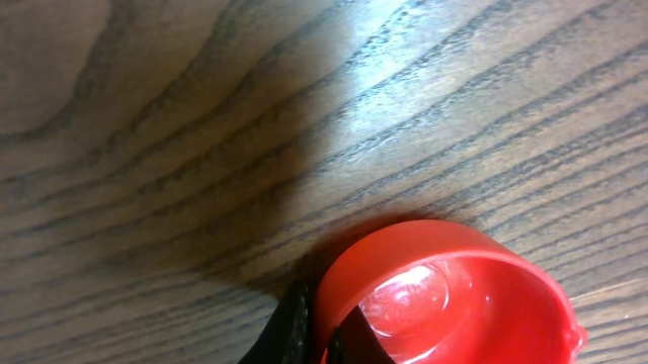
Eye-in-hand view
**What's farther from the viewpoint: the spot at (67, 62) or the spot at (443, 202)?**
The spot at (443, 202), I'd say.

**Need depth of the spot at (549, 330) from the camera. Report lengths in cm.**
That's 9.1 cm.

**Give the depth of the spot at (503, 110) relative to the camera. Report lengths in cm.**
Maybe 8.6 cm.

**How far does the camera sit from the spot at (55, 200) (cm)?**
Its depth is about 8.1 cm.

**What's the distance from my viewpoint to the spot at (280, 46) (cm)?**
Roughly 7.6 cm from the viewpoint.

**Depth reading at the spot at (207, 275) (cm)?**
9.2 cm.

